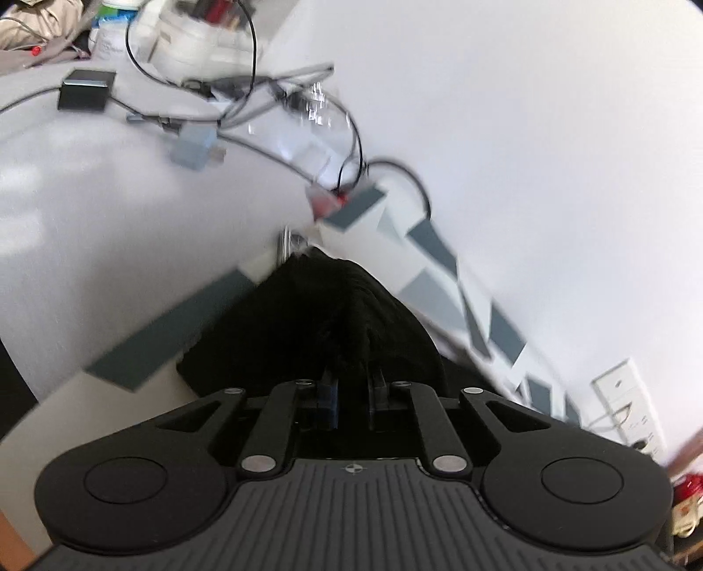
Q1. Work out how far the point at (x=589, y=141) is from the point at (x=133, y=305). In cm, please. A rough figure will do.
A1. 55 cm.

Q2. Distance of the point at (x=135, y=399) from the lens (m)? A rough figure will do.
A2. 0.13 m.

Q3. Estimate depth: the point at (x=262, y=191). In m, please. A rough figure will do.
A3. 0.25 m.

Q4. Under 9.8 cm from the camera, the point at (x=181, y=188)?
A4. No.

